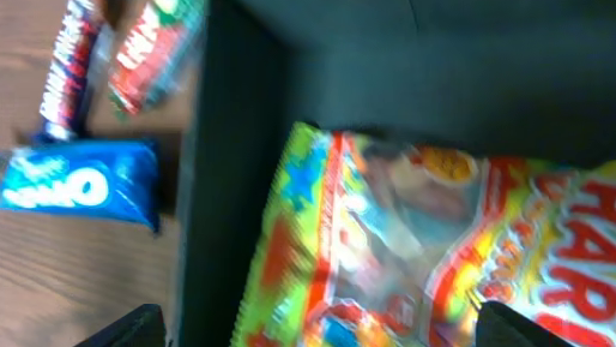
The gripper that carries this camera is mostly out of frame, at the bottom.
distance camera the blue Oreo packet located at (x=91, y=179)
About 0.231 m.
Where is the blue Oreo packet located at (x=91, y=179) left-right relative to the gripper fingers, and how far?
Just about 0.135 m left.
